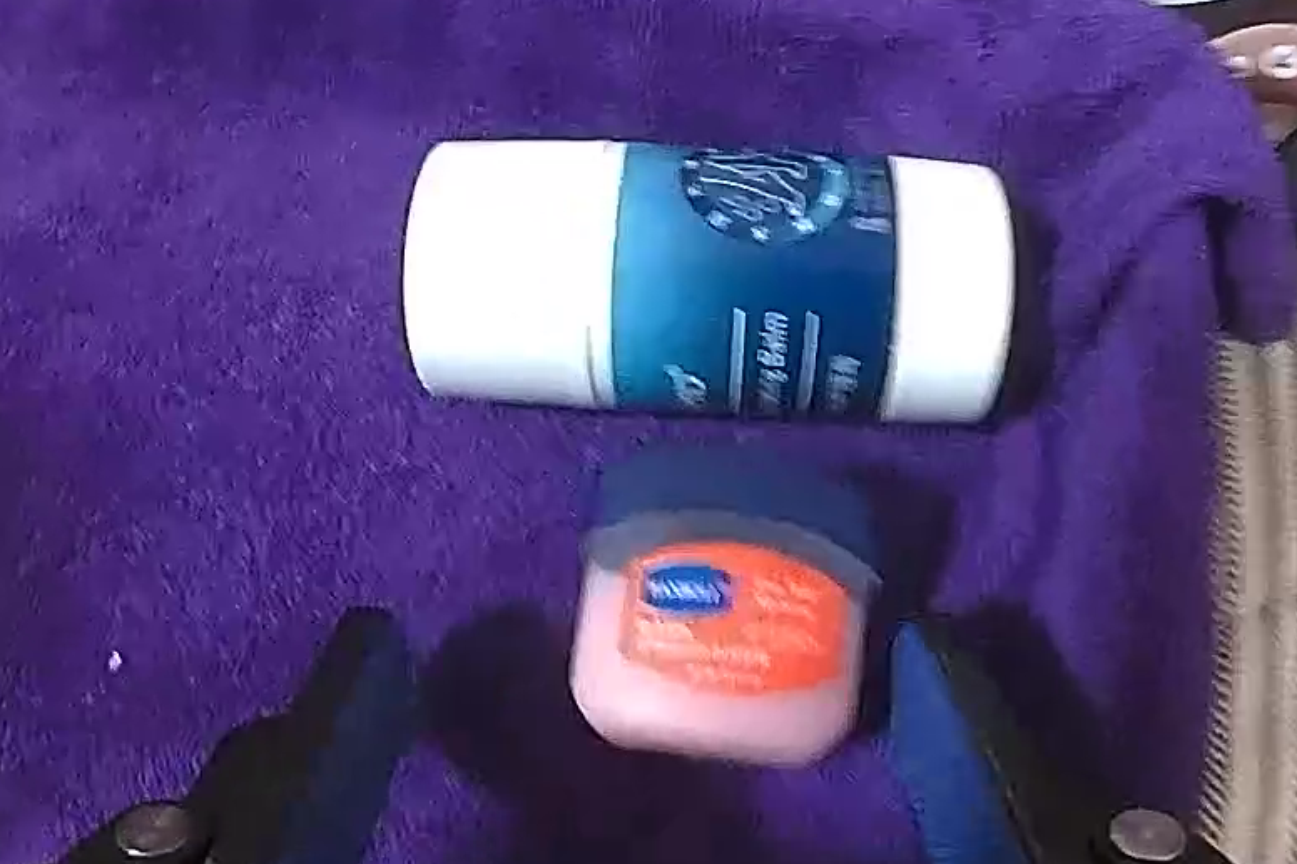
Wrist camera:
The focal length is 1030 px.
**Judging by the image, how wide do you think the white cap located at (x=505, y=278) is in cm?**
3cm

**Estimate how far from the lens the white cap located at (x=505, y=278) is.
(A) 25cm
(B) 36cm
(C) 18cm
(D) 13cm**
(D) 13cm

